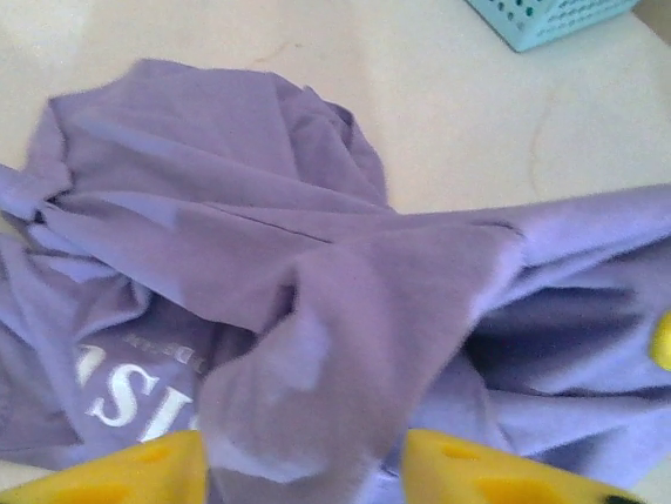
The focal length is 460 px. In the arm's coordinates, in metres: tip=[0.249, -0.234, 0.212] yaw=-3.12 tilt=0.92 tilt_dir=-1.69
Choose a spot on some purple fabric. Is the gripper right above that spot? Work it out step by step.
Purple fabric: at (216, 264)
Spot straight below the gripper: (243, 488)
Gap right in the picture ≈ -0.024 m
Gap up in the picture ≈ 0.104 m
Picture right, in the arm's axes = (cos(yaw), sin(yaw)) = (cos(-3.12), sin(-3.12)) = (-1.000, -0.022)
Picture up, in the arm's axes = (-sin(yaw), cos(yaw)) = (0.022, -1.000)
Move = gap right × picture right + gap up × picture up = -0.024 × (-1.000, -0.022) + 0.104 × (0.022, -1.000) = (0.026, -0.103) m
Target = tip + move = (0.249, -0.234) + (0.026, -0.103) = (0.275, -0.337) m
Length of the move = √(0.026² + (-0.103)²) = 0.106 m
Lined up (within 0.02 m)? 0.106 ≥ 0.02, so no
